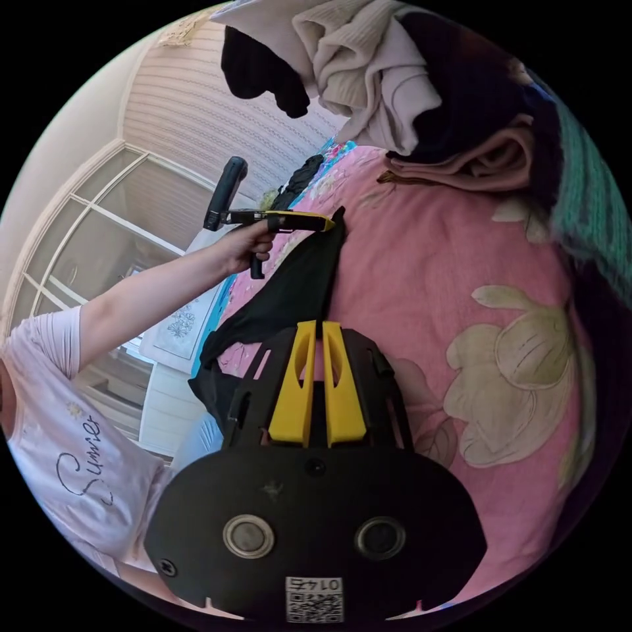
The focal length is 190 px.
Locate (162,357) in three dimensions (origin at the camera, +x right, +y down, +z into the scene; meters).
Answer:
(-1.288, 0.274, 1.185)

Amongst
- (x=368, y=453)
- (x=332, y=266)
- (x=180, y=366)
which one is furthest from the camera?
(x=180, y=366)

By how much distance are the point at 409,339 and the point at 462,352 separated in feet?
0.13

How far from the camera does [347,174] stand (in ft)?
1.14

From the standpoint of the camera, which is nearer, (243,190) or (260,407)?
(260,407)

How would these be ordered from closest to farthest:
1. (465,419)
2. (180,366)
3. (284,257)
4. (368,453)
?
1. (368,453)
2. (465,419)
3. (284,257)
4. (180,366)

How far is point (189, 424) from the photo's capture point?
1333mm

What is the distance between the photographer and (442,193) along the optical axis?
0.14 meters

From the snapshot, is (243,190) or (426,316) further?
(243,190)

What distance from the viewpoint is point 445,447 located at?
7.6cm

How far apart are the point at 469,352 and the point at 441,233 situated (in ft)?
0.34

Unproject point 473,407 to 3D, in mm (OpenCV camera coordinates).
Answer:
(84, 45, 74)

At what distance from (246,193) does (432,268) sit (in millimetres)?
2412

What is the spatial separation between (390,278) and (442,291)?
2.03 inches

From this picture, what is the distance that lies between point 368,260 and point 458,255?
0.10 meters

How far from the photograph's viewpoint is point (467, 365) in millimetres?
86

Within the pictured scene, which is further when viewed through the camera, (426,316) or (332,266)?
(332,266)

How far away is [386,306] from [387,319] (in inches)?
0.49

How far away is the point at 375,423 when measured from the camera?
6.1 centimetres

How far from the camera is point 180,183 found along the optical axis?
59.46 inches

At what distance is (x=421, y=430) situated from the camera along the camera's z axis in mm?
92

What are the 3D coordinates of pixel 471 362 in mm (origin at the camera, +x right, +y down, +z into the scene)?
(88, 22, 84)

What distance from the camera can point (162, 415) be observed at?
1209mm
